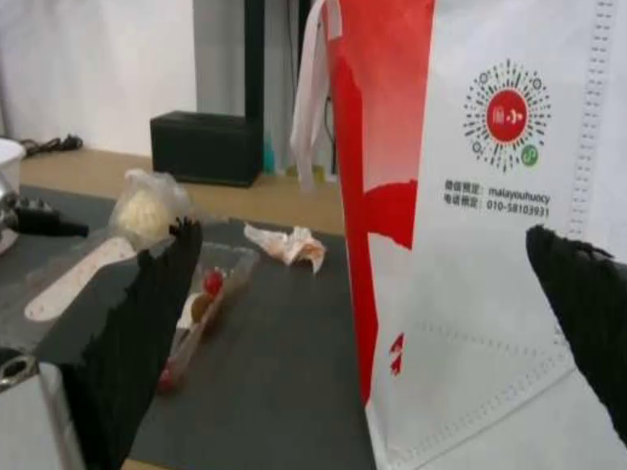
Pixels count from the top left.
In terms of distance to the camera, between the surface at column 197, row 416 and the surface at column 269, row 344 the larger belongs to the surface at column 269, row 344.
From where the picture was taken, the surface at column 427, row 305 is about 0.253 metres away.
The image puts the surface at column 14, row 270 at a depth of 0.498 metres.
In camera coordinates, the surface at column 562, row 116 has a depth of 0.210 metres.
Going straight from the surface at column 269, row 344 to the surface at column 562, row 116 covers 0.300 metres.
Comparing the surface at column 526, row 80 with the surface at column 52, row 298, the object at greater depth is the surface at column 52, row 298.
